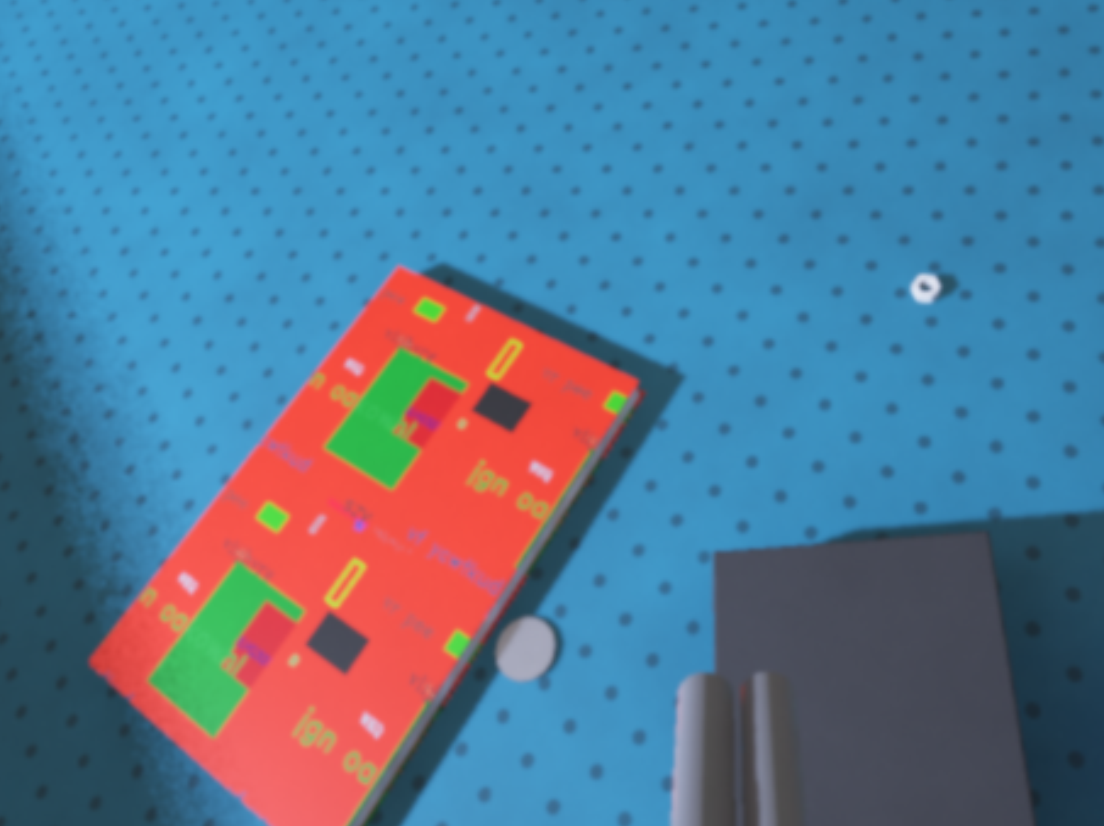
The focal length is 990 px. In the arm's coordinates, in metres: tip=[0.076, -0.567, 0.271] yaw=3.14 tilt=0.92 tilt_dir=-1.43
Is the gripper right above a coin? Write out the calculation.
Coin: pixel (525, 649)
Spot straight below the gripper: (848, 796)
Offset right in the picture ≈ -0.119 m
Offset up in the picture ≈ 0.054 m
Picture right, in the arm's axes = (cos(yaw), sin(yaw)) = (cos(3.14), sin(3.14)) = (-1.000, 0.002)
Picture up, in the arm's axes = (-sin(yaw), cos(yaw)) = (-0.002, -1.000)
Move = offset right × picture right + offset up × picture up = -0.119 × (-1.000, 0.002) + 0.054 × (-0.002, -1.000) = (0.119, -0.054) m
Goal = tip + move = (0.076, -0.567) + (0.119, -0.054) = (0.195, -0.621) m
Distance to move = √(0.119² + (-0.054)²) = 0.131 m
Lined up (within 0.02 m)? 0.131 ≥ 0.02, so no
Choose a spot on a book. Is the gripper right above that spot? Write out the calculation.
Book: pixel (366, 556)
Spot straight below the gripper: (848, 796)
Offset right in the picture ≈ -0.185 m
Offset up in the picture ≈ 0.091 m
Picture right, in the arm's axes = (cos(yaw), sin(yaw)) = (cos(3.14), sin(3.14)) = (-1.000, 0.002)
Picture up, in the arm's axes = (-sin(yaw), cos(yaw)) = (-0.002, -1.000)
Move = offset right × picture right + offset up × picture up = -0.185 × (-1.000, 0.002) + 0.091 × (-0.002, -1.000) = (0.185, -0.091) m
Goal = tip + move = (0.076, -0.567) + (0.185, -0.091) = (0.261, -0.658) m
Distance to move = √(0.185² + (-0.091)²) = 0.206 m
Lined up (within 0.02 m)? 0.206 ≥ 0.02, so no
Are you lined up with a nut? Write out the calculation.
Nut: pixel (927, 296)
Spot straight below the gripper: (848, 796)
Offset right in the picture ≈ 0.045 m
Offset up in the picture ≈ 0.185 m
Picture right, in the arm's axes = (cos(yaw), sin(yaw)) = (cos(3.14), sin(3.14)) = (-1.000, 0.002)
Picture up, in the arm's axes = (-sin(yaw), cos(yaw)) = (-0.002, -1.000)
Move = offset right × picture right + offset up × picture up = 0.045 × (-1.000, 0.002) + 0.185 × (-0.002, -1.000) = (-0.045, -0.185) m
Goal = tip + move = (0.076, -0.567) + (-0.045, -0.185) = (0.031, -0.752) m
Distance to move = √((-0.045)² + (-0.185)²) = 0.190 m
Lined up (within 0.02 m)? 0.190 ≥ 0.02, so no
